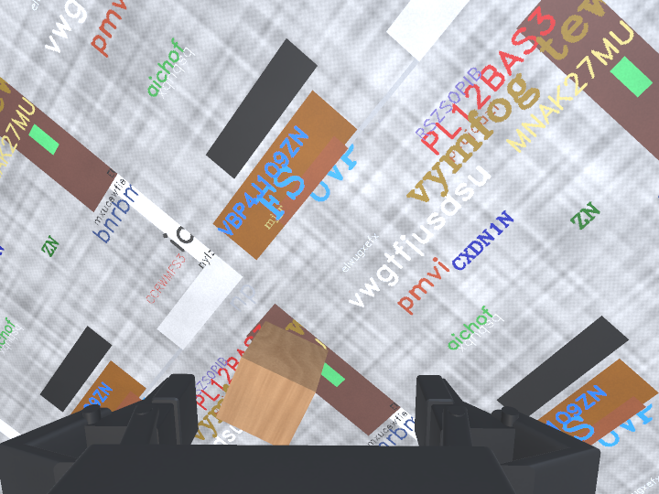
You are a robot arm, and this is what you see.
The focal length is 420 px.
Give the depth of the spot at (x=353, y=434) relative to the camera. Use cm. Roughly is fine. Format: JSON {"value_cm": 22}
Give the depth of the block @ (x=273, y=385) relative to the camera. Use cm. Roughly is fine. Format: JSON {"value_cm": 18}
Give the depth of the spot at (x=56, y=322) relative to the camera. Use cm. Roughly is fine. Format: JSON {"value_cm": 23}
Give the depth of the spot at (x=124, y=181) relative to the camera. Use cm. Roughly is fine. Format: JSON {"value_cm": 20}
